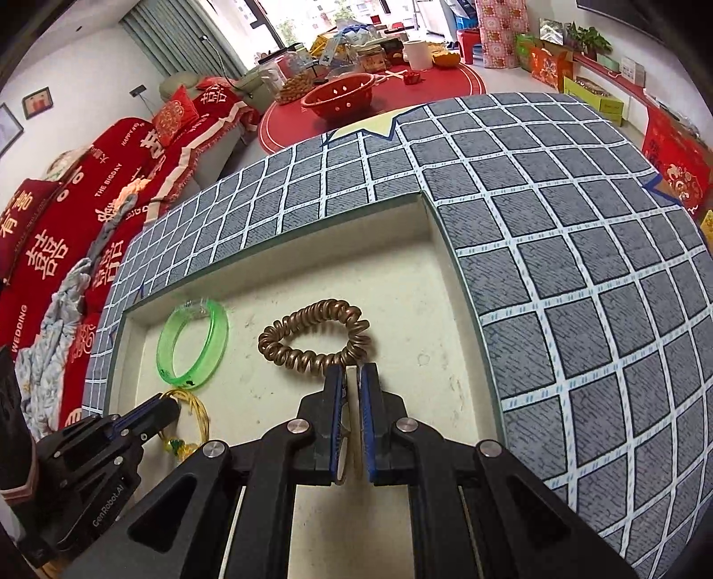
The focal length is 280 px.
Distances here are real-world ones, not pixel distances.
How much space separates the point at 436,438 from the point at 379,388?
32mm

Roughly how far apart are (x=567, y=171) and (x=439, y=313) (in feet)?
0.528

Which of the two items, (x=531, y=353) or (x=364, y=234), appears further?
(x=364, y=234)

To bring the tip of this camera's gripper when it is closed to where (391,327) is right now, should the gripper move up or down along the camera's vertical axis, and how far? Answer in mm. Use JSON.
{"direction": "up", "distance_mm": 25}

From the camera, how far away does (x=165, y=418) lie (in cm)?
14.8

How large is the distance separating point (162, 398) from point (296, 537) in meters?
0.130

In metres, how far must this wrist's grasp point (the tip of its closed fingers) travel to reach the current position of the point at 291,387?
0.036

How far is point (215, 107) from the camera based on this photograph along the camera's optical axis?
1.363 meters

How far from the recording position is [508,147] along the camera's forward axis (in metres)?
0.169

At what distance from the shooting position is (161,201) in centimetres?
91.2

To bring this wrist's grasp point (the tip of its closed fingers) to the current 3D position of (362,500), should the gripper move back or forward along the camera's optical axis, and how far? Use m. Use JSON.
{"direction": "back", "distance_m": 0.026}

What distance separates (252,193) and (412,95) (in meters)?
0.505

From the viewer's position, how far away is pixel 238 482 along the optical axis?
0.059m

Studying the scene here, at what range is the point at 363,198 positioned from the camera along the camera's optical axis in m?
0.195

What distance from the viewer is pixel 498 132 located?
0.591ft

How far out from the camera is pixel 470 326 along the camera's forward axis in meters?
0.103

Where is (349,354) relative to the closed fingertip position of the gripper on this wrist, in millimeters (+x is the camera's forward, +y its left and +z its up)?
(1, 1, 12)

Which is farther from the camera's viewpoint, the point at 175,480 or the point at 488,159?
the point at 488,159

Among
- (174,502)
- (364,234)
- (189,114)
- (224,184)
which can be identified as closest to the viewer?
(174,502)

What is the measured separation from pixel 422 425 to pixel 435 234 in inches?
3.87

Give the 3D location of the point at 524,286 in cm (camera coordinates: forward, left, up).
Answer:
(12.3, -9.2, 1.0)

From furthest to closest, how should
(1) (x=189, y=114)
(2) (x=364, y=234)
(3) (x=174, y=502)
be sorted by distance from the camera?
1. (1) (x=189, y=114)
2. (2) (x=364, y=234)
3. (3) (x=174, y=502)

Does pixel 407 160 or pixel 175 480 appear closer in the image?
pixel 175 480

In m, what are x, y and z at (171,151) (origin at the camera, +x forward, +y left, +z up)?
(1.146, 1.015, 0.875)

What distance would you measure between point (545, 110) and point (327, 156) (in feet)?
0.799

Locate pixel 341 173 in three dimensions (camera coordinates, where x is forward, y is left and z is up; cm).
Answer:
(22.1, 0.7, 11.4)

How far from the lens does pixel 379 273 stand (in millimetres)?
157
